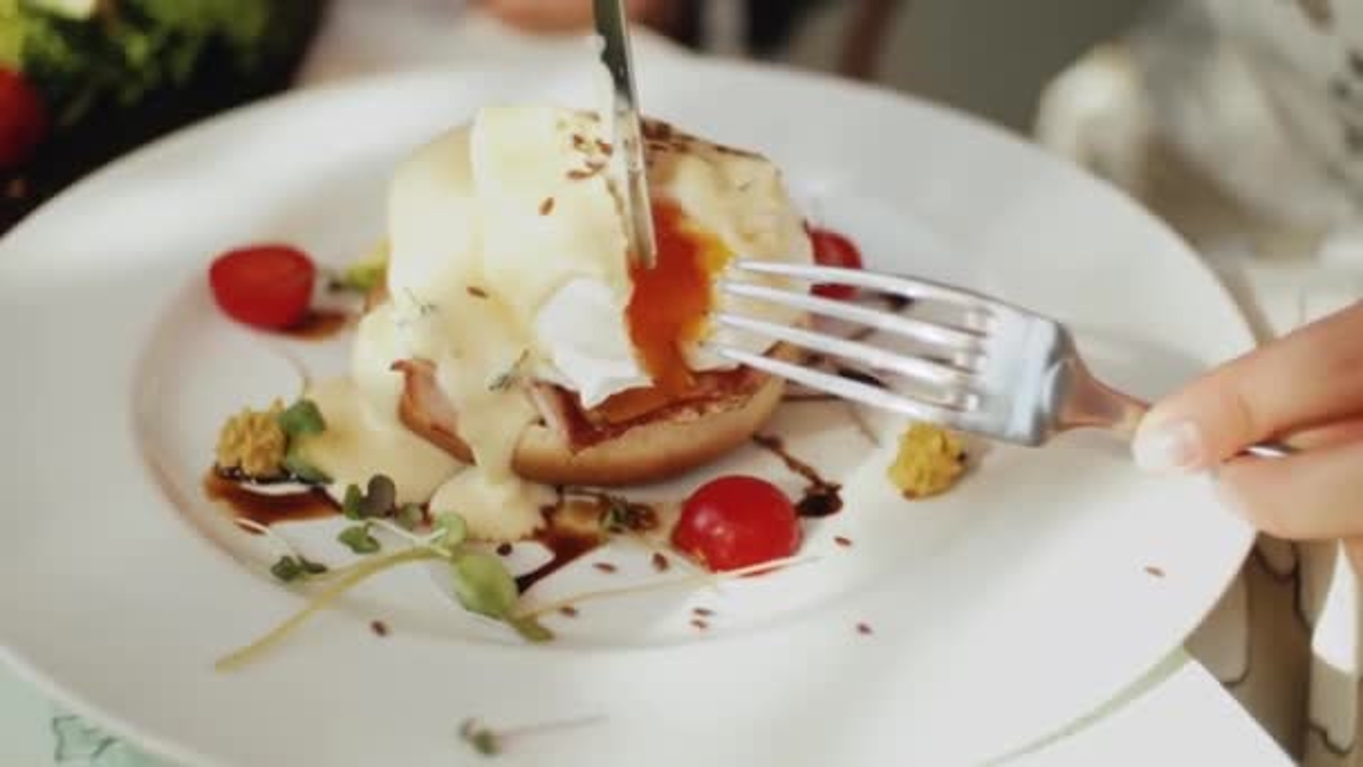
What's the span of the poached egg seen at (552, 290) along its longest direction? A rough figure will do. 11 cm
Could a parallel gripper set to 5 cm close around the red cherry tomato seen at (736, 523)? yes
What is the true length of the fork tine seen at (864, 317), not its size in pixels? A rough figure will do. 5 cm
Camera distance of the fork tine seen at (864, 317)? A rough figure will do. 49 cm
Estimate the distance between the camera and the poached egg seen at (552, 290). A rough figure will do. 50 cm
